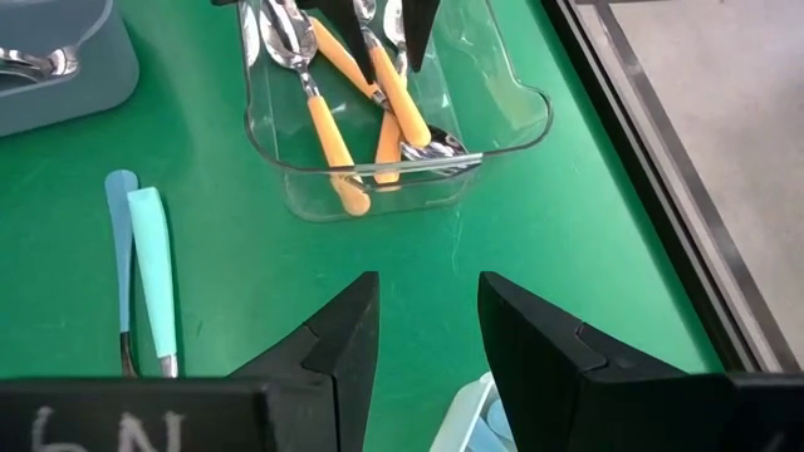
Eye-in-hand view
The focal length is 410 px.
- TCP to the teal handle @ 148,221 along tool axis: 15.0 centimetres.
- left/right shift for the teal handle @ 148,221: Left 17.3 centimetres.
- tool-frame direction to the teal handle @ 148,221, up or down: Down.
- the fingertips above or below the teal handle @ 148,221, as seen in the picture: Below.
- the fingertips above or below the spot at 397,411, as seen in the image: Above.
